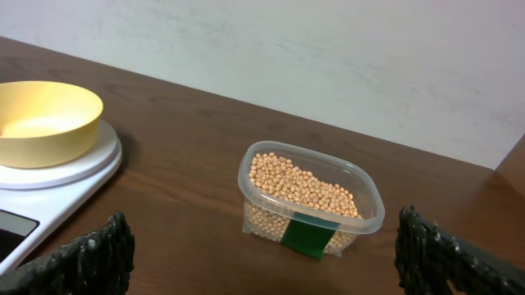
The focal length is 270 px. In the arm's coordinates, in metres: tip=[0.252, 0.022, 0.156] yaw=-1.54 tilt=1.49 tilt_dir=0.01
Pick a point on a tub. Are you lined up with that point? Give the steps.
Tub: at (366, 201)
Where the gripper would land if it went straight down: below the image
Error right in the image ≈ 0.144 m
Error up in the image ≈ 0.171 m
Image right, in the arm's axes = (cos(yaw), sin(yaw)) = (cos(-1.54), sin(-1.54)) = (0.031, -1.000)
Image up, in the arm's axes = (-sin(yaw), cos(yaw)) = (1.000, 0.031)
Move = error right × image right + error up × image up = 0.144 × (0.031, -1.000) + 0.171 × (1.000, 0.031) = (0.175, -0.139) m
Target = tip + move = (0.252, 0.022) + (0.175, -0.139) = (0.427, -0.117) m
Length of the move = √(0.175² + (-0.139)²) = 0.223 m
Lined up (within 0.02 m)? 0.223 ≥ 0.02, so no
